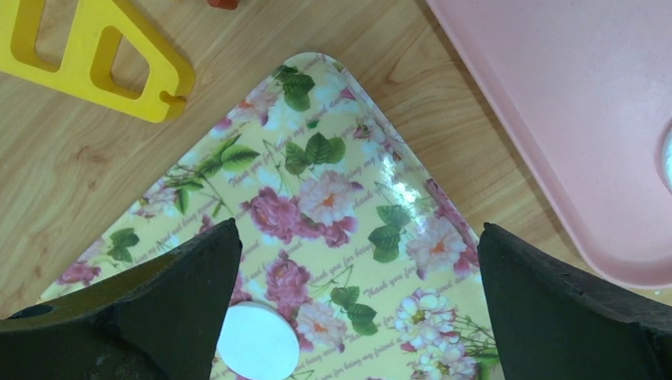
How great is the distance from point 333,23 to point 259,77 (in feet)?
0.166

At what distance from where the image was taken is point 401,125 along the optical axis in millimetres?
223

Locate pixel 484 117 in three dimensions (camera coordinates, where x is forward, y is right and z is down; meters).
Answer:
(0.211, 0.074, -0.036)

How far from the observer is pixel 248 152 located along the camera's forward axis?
0.821 feet

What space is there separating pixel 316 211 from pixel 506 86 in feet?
0.399

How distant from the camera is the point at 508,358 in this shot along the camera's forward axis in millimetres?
117

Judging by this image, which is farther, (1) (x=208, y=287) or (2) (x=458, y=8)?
(2) (x=458, y=8)

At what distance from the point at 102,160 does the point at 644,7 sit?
310 mm

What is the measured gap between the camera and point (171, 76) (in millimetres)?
236

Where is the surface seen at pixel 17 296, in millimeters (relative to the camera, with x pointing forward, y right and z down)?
(348, -246, 83)

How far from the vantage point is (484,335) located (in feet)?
0.798

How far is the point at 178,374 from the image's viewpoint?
0.102 m

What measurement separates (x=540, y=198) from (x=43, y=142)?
31.1 centimetres

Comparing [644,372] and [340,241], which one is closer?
[644,372]

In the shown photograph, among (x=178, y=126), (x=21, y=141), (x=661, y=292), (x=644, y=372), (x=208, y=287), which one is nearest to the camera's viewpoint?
(x=644, y=372)

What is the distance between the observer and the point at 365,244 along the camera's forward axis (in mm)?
246

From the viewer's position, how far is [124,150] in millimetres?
278

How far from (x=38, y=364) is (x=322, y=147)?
18.6 centimetres

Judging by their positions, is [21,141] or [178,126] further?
[21,141]

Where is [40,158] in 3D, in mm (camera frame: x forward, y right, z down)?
(299, -198, -22)

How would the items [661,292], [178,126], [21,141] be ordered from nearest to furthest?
[661,292]
[178,126]
[21,141]

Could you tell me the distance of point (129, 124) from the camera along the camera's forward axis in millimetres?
271

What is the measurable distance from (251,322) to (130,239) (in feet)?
0.320
